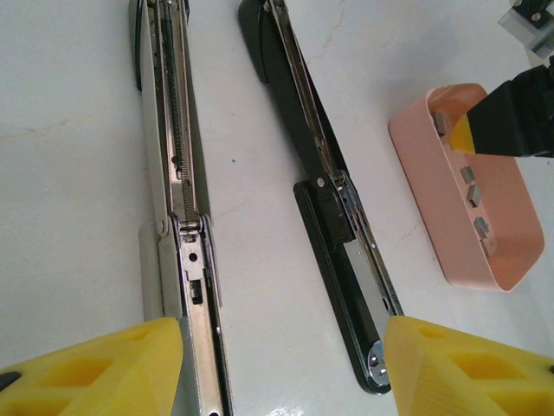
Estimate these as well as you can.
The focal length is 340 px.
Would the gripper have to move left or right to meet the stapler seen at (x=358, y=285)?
right
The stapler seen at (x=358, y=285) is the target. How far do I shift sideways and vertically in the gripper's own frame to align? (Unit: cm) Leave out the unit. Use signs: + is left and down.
[-5.0, 6.7]
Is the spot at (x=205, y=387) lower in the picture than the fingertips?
yes
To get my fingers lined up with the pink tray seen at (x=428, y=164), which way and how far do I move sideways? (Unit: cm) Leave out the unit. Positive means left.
-12.2
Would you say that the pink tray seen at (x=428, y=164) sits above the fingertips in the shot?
yes
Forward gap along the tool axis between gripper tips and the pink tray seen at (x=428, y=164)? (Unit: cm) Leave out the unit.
20.2
